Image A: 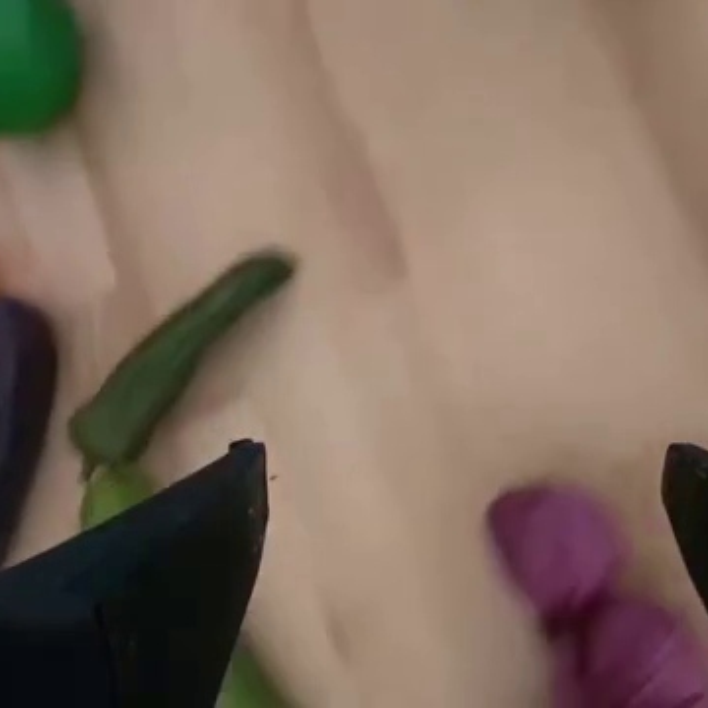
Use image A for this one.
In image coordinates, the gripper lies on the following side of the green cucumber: right.
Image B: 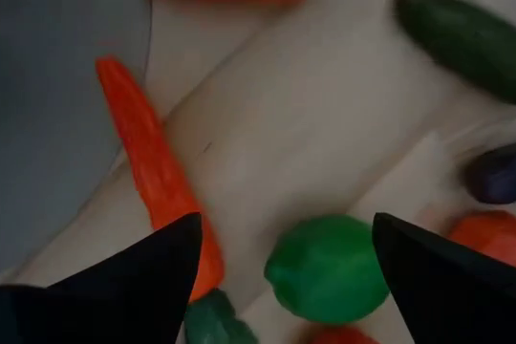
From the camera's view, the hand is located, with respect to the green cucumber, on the left.
